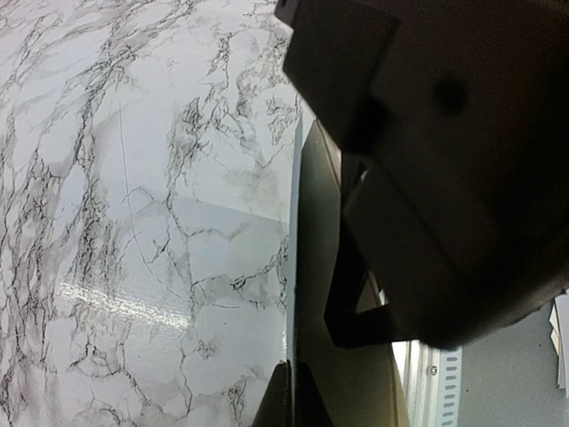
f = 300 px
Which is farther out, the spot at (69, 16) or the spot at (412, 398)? Probably the spot at (69, 16).
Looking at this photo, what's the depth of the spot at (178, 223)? Close to 24.3 cm.
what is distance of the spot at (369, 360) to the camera Somewhere near 9.3 cm.
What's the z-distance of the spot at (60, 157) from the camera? Approximately 22.7 cm.
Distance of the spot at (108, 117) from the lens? Estimated at 25.7 cm.
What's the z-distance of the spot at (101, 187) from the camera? I'd say 23.2 cm.
